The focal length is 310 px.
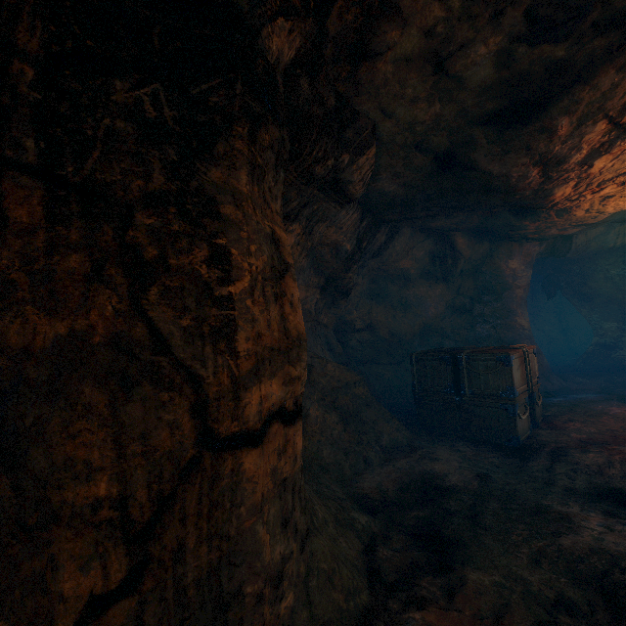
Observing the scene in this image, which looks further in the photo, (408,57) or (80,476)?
(408,57)

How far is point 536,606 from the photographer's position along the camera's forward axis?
244 cm

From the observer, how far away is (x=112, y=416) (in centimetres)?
156

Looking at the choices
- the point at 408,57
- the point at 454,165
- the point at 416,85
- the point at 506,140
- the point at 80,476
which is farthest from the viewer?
the point at 454,165

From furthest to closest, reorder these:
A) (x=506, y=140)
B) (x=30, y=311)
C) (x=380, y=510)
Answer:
(x=506, y=140) → (x=380, y=510) → (x=30, y=311)

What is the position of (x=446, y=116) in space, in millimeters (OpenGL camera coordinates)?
(1841, 2704, -4316)

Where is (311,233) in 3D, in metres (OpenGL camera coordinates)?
(-0.03, 1.46, -5.73)

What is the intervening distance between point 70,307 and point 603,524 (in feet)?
16.9

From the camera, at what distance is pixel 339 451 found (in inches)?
202

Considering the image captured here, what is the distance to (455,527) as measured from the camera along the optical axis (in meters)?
3.48

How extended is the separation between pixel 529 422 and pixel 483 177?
191 inches

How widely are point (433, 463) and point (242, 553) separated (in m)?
4.32

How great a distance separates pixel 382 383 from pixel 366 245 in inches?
168

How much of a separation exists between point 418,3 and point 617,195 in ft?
20.9

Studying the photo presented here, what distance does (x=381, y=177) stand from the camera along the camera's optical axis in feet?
19.4

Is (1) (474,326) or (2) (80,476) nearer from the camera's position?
(2) (80,476)

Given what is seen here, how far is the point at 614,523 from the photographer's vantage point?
3305 millimetres

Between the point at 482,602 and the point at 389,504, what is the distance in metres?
1.71

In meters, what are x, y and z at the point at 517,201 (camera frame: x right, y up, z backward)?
(3.90, 2.11, -5.96)

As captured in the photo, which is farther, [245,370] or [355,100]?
[355,100]

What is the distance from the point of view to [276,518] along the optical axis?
207 cm

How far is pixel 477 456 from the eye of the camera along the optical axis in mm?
5465

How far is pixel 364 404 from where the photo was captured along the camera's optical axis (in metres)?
6.46
